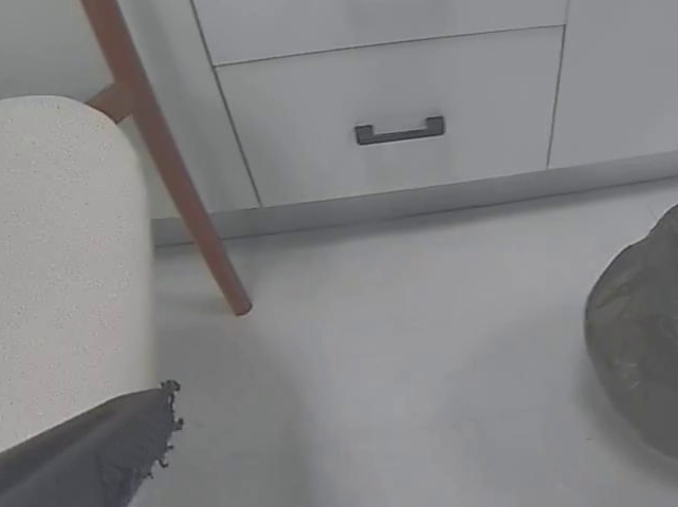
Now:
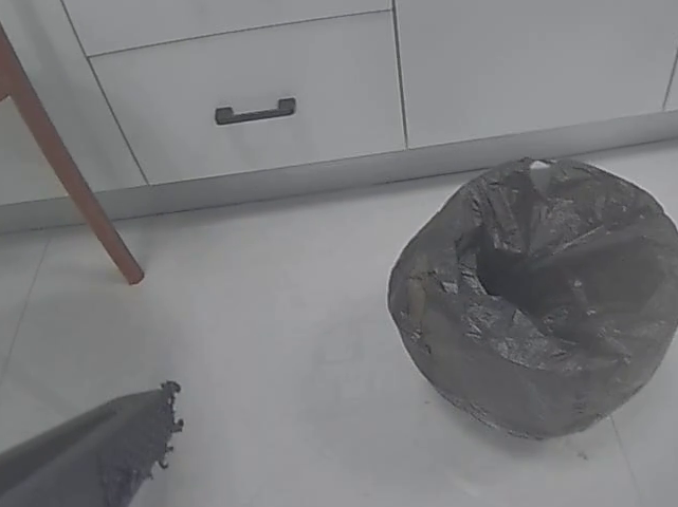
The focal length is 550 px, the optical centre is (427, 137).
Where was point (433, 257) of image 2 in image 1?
[658, 299]
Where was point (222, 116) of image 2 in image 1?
[362, 135]
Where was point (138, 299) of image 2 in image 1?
[248, 332]
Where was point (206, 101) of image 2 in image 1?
[346, 118]
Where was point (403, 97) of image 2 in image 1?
[554, 117]
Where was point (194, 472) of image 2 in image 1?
out of view
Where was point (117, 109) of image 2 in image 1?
[241, 125]
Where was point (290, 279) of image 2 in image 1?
[420, 309]
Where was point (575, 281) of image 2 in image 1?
out of view
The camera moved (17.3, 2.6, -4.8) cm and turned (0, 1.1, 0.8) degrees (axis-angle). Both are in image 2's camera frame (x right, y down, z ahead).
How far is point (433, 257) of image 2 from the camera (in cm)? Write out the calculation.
In image 1: (658, 299)
Lens distortion: too large to triangulate
Depth by eye ~ 46.8 cm
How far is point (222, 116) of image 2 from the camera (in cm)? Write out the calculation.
In image 1: (362, 135)
Lens distortion: too large to triangulate
Depth by eye ~ 67.1 cm
